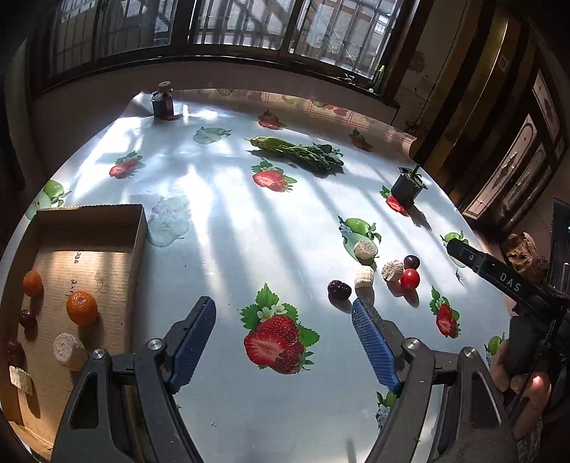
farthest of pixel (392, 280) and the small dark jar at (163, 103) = the small dark jar at (163, 103)
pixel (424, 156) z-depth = 114.9 cm
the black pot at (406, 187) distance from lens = 38.9 cm
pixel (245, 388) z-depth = 15.6 cm
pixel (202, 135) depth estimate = 40.0 cm
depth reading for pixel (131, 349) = 14.1 cm
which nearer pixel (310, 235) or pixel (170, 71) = pixel (310, 235)
